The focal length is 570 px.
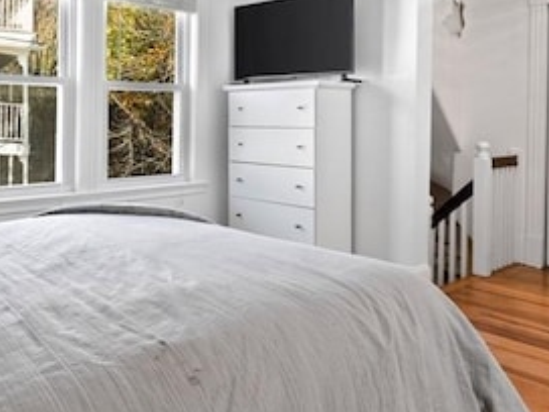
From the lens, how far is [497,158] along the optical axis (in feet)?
16.0

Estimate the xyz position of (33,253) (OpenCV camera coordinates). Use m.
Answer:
(-0.72, 0.14, 1.64)

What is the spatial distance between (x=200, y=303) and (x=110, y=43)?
2795mm

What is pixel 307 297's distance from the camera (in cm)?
135

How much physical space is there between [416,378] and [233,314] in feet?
1.59

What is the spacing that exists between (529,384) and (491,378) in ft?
4.47

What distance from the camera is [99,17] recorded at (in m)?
3.36

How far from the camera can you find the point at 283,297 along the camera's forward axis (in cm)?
133

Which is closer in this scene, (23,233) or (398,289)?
(398,289)

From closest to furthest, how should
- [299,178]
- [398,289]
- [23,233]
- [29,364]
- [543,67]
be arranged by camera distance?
1. [29,364]
2. [398,289]
3. [23,233]
4. [299,178]
5. [543,67]

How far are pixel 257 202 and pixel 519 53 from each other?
2.63 meters

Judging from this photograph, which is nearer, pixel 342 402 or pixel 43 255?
pixel 342 402

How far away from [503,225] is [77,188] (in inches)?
133

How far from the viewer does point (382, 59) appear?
375 cm

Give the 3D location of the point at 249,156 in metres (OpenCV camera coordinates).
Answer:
(-0.19, -0.36, 3.96)

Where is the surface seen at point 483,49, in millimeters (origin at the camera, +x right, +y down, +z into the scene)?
(1737, -1360, 5049)

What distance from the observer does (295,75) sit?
155 inches

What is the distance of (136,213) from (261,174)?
1721 millimetres

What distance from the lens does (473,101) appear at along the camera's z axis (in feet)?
17.0

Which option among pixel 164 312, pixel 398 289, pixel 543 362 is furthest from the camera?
pixel 543 362

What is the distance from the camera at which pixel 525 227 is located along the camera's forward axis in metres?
5.09

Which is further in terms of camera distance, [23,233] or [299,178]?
[299,178]

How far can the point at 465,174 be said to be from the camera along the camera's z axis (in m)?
5.25
